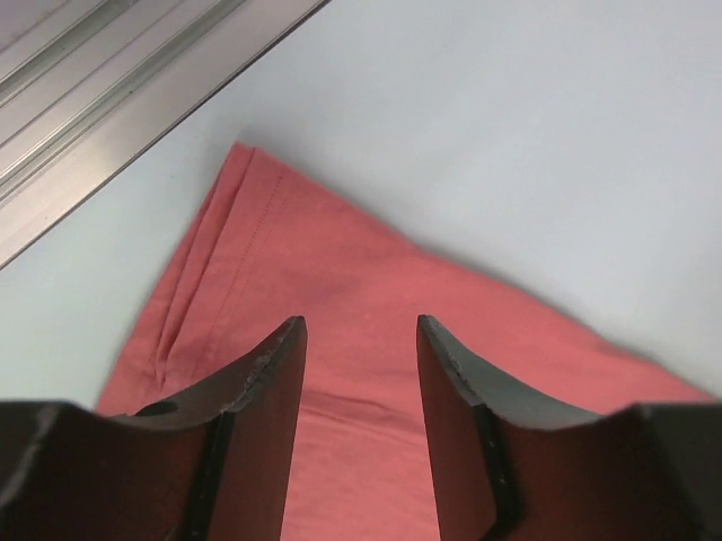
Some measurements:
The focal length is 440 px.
What direction, left or right, puts the gripper in line with the cloth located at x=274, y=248?
left
The cloth: still ahead of the fingertips after they advance 3 cm in the direction they face?
Yes.
